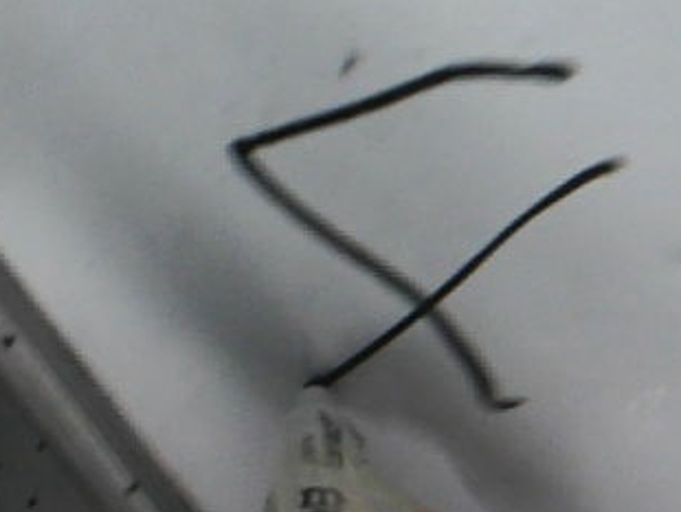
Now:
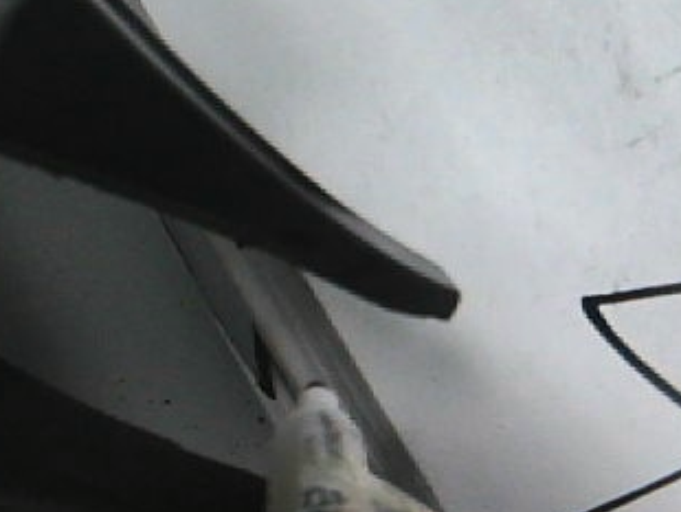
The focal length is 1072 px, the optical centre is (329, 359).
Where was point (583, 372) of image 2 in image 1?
[249, 240]
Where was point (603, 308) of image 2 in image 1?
[256, 154]
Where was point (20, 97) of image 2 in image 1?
moved
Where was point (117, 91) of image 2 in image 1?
moved
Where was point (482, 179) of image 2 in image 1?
[90, 7]
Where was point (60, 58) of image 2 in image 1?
out of view
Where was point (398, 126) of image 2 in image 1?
out of view
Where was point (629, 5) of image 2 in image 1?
out of view
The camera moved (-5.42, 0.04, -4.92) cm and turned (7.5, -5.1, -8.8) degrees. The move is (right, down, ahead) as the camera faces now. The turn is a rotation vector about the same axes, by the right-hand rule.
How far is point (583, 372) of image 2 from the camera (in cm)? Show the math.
Same point in image 1: (249, 240)
Lens distortion: small
With the camera's turn undone = (249, 240) rotated by (-7.5, 5.1, 8.8) degrees = (353, 377)
Disparity in x = 353 − 583 = -230 px
Pixels from centre = 353 − 329 = 24 px
Depth = (focal length × move right − pixels from centre × move ahead) / disparity = (1072 × (-5.42) − 24 × (-4.92)) / (-230) = (-5810.24 − (-118.08)) / (-230) = -5692.16 / (-230) = 24.7 cm
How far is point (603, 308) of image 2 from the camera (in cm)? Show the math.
Same point in image 1: (256, 154)
Lens distortion: small
With the camera's turn undone = (256, 154) rotated by (-7.5, 5.1, 8.8) degrees = (373, 295)
Disparity in x = 373 − 603 = -230 px
Pixels from centre = 373 − 329 = 44 px
Depth = (focal length × move right − pixels from centre × move ahead) / disparity = (1072 × (-5.42) − 44 × (-4.92)) / (-230) = (-5810.24 − (-216.48)) / (-230) = -5593.76 / (-230) = 24.3 cm
